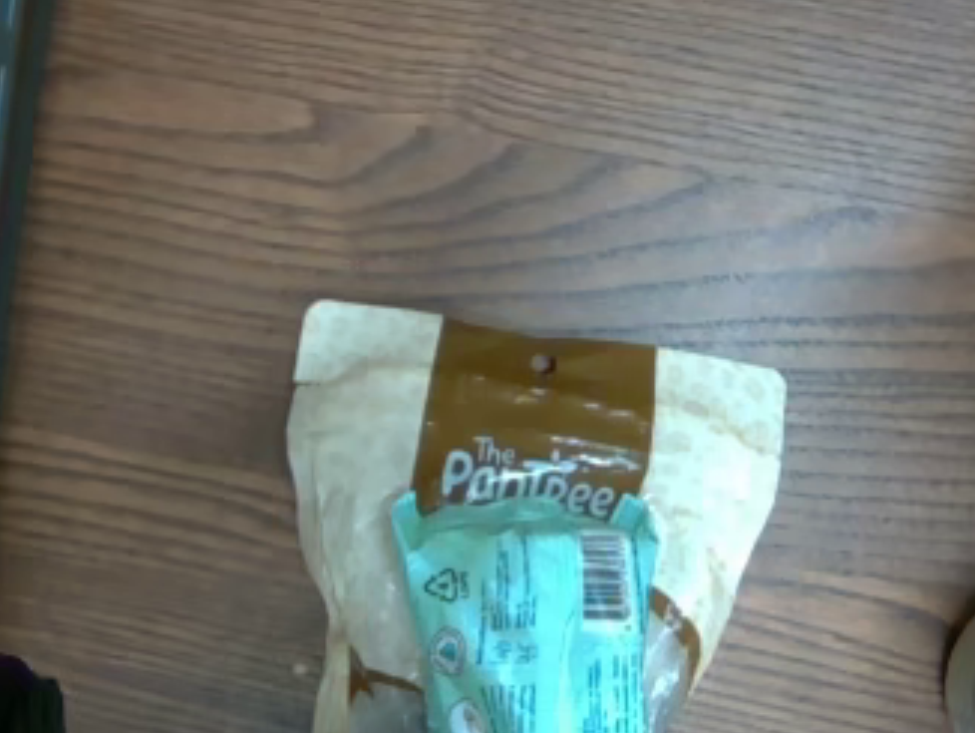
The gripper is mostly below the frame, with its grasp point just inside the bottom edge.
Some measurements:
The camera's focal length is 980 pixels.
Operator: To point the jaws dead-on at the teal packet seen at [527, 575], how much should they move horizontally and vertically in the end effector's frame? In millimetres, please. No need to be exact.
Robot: right 4, down 95
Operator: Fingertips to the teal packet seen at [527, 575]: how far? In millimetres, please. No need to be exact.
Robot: 172
